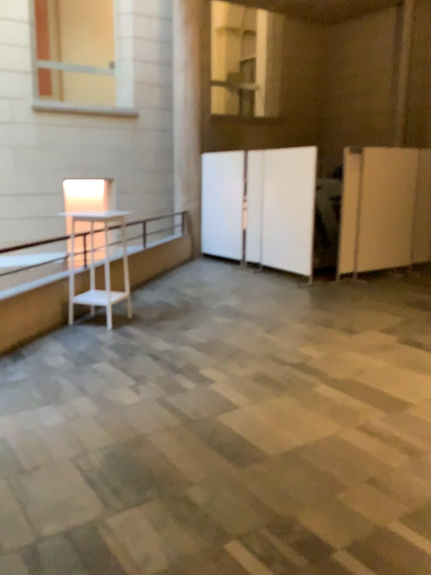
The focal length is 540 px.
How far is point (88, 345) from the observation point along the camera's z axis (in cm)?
491

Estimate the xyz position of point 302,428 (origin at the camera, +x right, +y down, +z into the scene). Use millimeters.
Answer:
(545, 889, 3459)

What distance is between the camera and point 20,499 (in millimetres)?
2679

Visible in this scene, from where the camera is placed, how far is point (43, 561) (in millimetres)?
2267

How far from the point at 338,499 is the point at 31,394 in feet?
7.38

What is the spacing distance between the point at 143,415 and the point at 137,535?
3.86 ft

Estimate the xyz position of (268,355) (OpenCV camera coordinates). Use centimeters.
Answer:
(45, 59, 470)

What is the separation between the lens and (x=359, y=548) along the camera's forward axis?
2396mm

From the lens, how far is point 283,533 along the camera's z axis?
8.16 ft

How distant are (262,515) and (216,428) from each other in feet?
2.87

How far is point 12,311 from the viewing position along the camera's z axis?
187 inches

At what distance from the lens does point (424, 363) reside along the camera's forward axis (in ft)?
15.0

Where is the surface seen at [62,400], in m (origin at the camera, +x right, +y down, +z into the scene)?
(-1.07, 0.79, 3.79)

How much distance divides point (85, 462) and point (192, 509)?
0.72 metres

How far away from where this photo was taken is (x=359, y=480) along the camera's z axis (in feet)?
9.51

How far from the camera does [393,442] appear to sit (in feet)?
10.9
